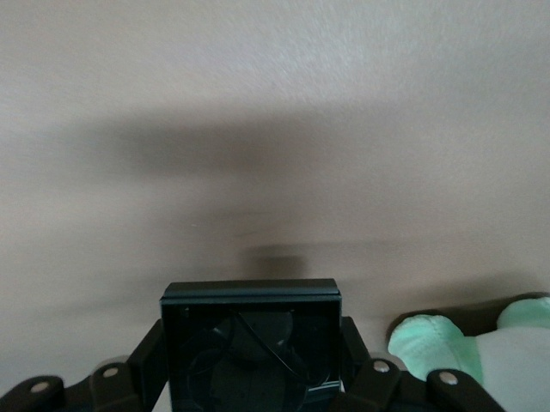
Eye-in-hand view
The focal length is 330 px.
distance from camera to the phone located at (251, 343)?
It's roughly 0.133 m from the lens.

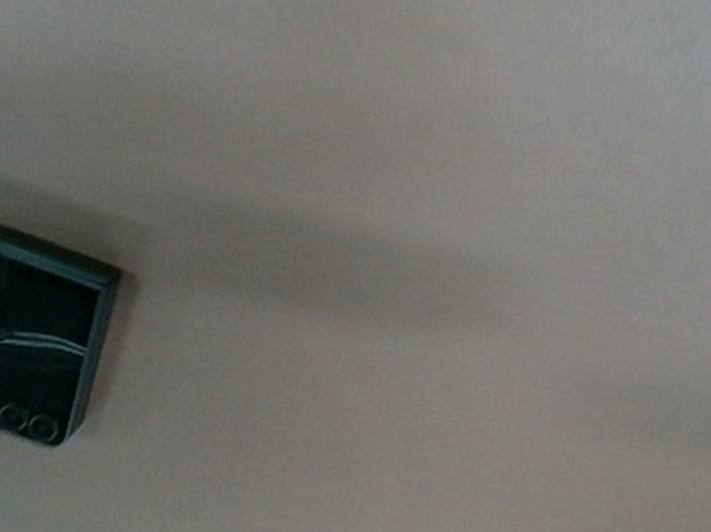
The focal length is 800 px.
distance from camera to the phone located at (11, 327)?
It's roughly 0.333 m from the lens.

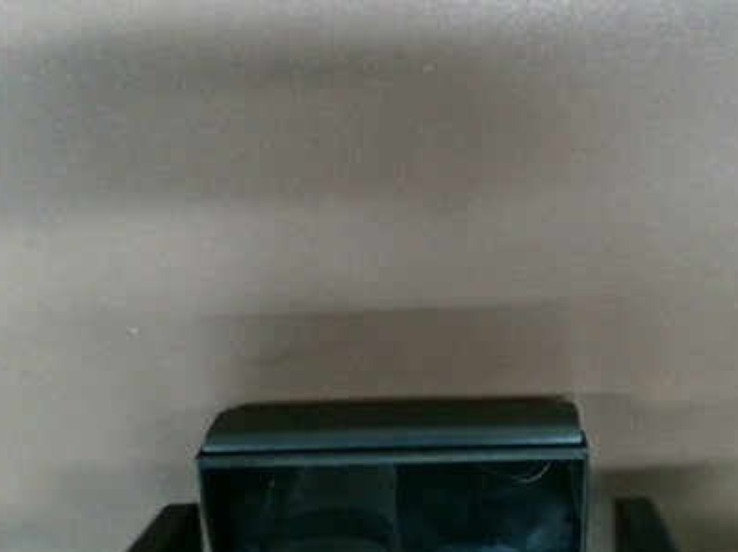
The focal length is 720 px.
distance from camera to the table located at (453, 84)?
It's roughly 0.123 m from the lens.

